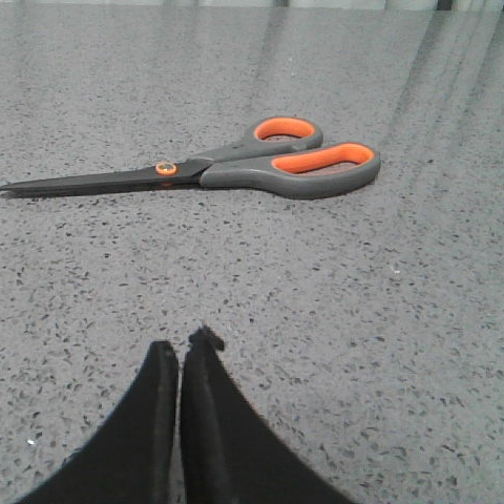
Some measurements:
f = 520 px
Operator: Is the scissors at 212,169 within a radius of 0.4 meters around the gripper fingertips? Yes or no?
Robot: yes
